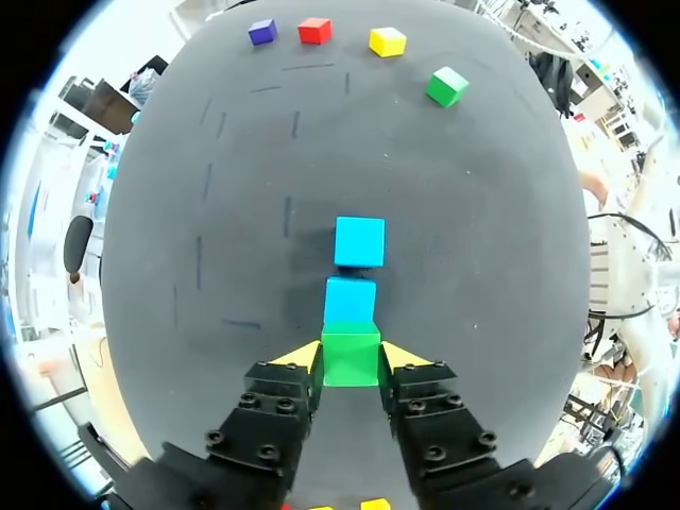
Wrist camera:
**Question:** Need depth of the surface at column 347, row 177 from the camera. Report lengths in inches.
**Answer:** 6.7 in.

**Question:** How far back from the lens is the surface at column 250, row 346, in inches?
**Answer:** 6.3 in.

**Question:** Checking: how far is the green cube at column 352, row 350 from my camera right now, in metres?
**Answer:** 0.099 m.

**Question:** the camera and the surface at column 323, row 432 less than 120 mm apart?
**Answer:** No.

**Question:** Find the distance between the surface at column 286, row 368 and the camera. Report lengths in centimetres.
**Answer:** 8.0 cm.

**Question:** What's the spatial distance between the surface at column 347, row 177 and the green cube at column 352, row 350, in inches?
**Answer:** 5.0 in.

